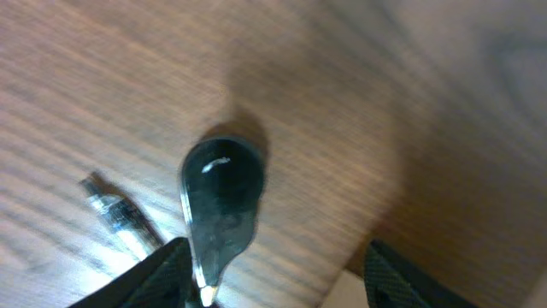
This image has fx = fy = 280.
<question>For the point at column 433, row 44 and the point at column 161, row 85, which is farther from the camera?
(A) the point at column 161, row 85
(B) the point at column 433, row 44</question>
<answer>(B)</answer>
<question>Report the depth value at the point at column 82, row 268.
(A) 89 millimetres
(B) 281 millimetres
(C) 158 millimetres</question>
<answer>(C)</answer>
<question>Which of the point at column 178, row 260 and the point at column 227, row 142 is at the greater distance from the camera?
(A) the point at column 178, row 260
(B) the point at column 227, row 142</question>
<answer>(B)</answer>
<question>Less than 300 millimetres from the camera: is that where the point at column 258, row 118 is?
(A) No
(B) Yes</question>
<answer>(B)</answer>
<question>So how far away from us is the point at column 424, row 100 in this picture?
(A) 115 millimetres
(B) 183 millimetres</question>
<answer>(B)</answer>
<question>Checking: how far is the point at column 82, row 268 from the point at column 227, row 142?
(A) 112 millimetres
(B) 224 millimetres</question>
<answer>(A)</answer>
